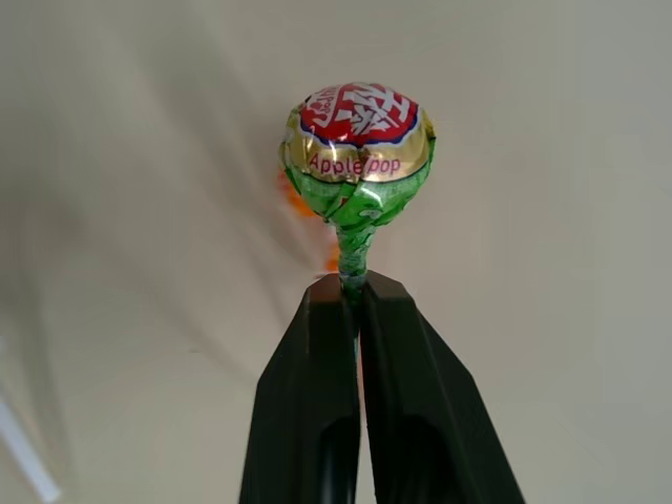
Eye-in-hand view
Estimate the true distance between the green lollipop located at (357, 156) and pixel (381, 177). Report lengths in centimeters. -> approximately 0.6cm
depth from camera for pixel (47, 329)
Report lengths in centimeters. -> approximately 13.2cm
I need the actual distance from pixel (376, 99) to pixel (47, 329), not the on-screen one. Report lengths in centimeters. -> approximately 12.6cm
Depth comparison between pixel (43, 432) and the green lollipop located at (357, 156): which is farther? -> pixel (43, 432)
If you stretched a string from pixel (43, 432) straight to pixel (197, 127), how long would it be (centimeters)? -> approximately 10.9cm
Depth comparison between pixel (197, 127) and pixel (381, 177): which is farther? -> pixel (197, 127)
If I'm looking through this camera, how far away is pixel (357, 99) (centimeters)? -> approximately 7.7cm
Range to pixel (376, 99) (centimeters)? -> approximately 7.8cm
